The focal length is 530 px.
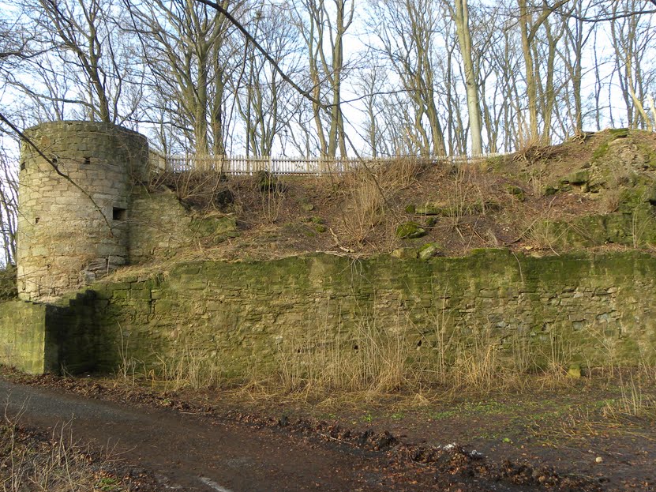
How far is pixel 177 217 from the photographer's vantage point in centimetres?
1126

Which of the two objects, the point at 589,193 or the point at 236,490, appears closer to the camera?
the point at 236,490

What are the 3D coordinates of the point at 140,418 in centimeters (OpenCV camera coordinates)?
(-240, 220, 688)

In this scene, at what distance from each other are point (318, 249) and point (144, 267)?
3.51 meters

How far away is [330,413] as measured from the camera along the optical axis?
23.0 ft

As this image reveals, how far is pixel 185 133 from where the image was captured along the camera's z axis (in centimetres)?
1546

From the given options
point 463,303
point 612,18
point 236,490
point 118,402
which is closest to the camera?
point 236,490

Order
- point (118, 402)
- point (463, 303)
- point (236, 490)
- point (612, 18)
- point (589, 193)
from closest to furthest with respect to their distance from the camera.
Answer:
point (236, 490)
point (612, 18)
point (118, 402)
point (463, 303)
point (589, 193)

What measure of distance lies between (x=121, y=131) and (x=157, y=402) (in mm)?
6095

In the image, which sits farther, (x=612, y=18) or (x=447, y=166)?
(x=447, y=166)

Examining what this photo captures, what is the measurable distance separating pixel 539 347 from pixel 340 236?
413cm

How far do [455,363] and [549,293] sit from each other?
2.10m

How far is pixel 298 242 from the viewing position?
1075 cm

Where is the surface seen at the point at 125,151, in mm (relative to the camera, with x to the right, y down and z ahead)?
(-4249, -1994, 11040)

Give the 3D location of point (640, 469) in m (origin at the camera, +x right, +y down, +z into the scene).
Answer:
(2.60, 1.85, 4.59)

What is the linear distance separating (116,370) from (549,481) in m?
7.63

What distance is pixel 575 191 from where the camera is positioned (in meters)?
11.9

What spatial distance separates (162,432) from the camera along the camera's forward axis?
6.23 metres

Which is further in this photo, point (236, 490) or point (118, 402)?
point (118, 402)

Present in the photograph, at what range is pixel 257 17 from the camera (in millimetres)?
8688

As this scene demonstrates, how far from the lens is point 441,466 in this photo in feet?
16.2

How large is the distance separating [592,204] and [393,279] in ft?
16.5

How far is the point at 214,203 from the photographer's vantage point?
11.9 meters
